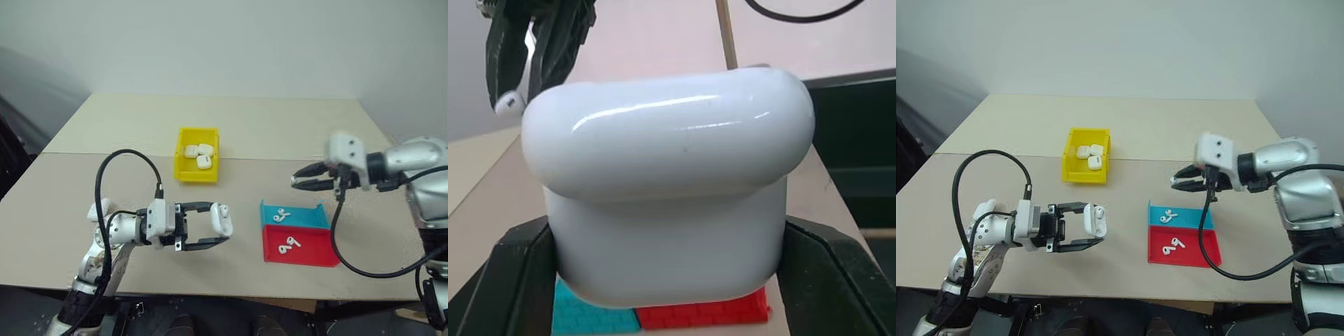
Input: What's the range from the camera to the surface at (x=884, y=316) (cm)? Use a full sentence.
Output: The estimated depth of the surface at (x=884, y=316) from the camera is 6.3 cm.
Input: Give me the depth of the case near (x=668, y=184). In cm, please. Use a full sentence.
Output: The depth of the case near (x=668, y=184) is 7.5 cm.
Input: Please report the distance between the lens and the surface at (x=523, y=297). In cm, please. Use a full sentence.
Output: Along the camera's viewing axis, the surface at (x=523, y=297) is 6.4 cm out.
